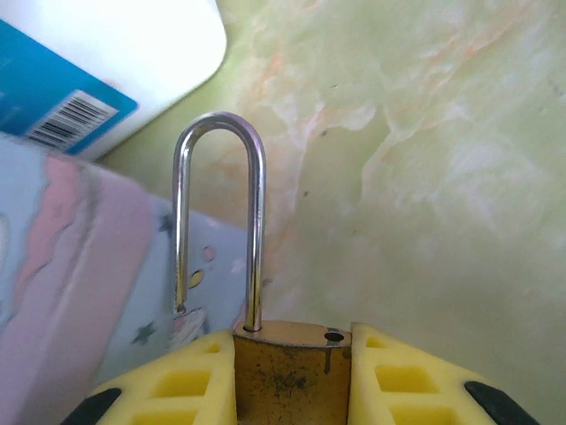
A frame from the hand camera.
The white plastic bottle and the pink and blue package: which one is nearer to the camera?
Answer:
The pink and blue package
